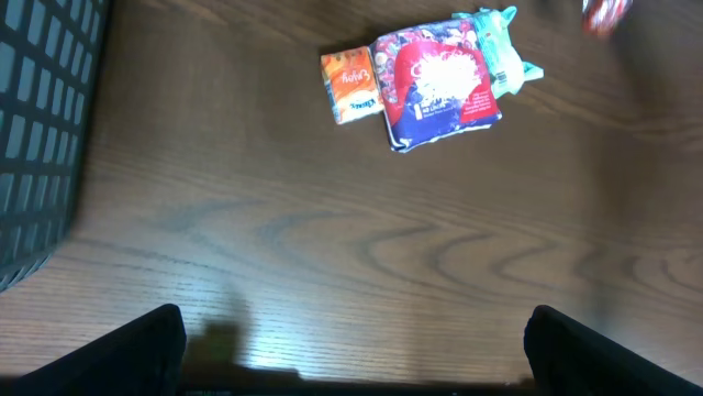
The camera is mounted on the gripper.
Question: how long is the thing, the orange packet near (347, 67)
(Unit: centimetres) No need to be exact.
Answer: 7 cm.

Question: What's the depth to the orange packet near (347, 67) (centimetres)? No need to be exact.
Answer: 39 cm.

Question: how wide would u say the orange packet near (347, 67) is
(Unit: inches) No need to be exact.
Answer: 2 in.

